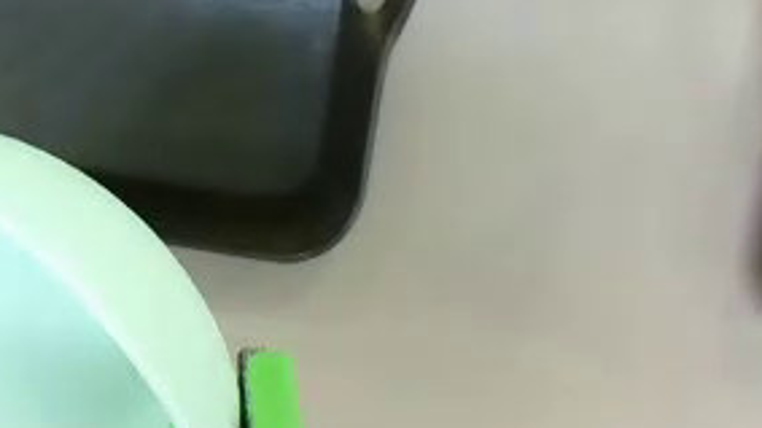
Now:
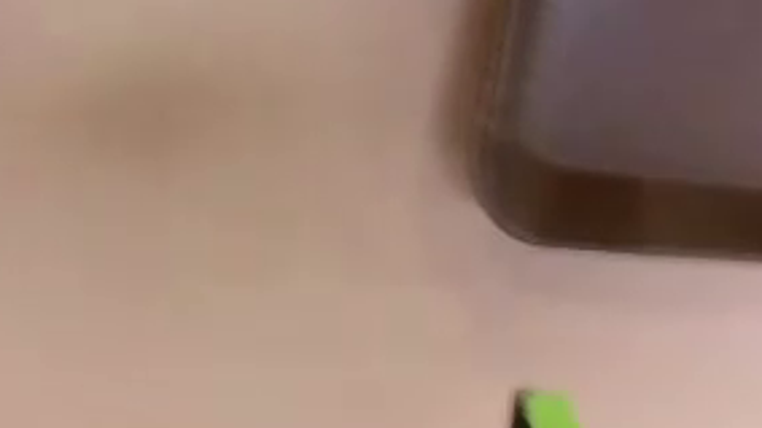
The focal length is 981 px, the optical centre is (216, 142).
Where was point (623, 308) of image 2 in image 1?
out of view
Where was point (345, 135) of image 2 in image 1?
[675, 264]
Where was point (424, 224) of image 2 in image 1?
[725, 335]
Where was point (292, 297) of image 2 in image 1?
[623, 393]
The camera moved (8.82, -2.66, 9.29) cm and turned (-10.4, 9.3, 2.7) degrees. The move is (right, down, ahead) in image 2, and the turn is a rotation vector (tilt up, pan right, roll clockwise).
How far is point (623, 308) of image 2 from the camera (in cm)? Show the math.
Same point in image 1: out of view, so can't triangulate
Depth by eye ≈ 34.3 cm
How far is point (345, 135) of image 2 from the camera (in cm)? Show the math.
Same point in image 1: (675, 264)
Lens distortion: too large to triangulate
Depth by eye ≈ 31.8 cm
